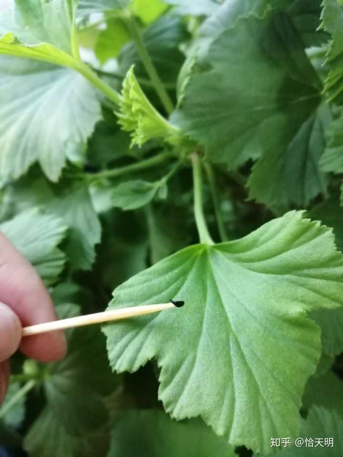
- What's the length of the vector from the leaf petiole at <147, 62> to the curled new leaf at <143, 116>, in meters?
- About 0.035 m.
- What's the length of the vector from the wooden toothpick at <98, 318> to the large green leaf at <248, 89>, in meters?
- About 0.078 m.
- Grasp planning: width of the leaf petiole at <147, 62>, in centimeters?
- About 0.3 cm.
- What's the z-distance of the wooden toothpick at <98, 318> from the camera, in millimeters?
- About 173 mm.
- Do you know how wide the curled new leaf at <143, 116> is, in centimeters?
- About 1.1 cm.
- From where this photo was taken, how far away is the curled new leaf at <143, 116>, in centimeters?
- About 19.9 cm.
